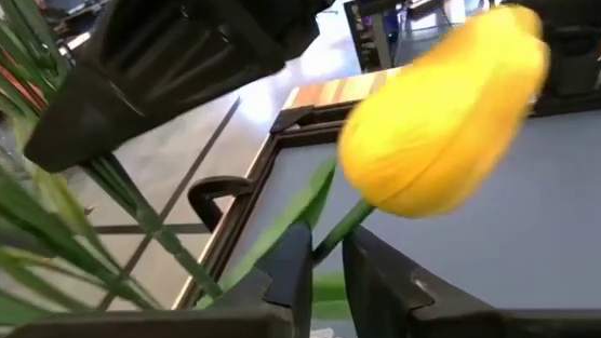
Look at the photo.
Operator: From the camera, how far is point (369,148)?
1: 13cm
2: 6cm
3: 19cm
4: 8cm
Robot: 4
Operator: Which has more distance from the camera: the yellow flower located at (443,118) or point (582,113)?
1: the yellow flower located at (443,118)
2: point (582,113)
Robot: 2
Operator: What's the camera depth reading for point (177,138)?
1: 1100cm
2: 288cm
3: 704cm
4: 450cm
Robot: 2
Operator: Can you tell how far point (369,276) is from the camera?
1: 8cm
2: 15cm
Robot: 1
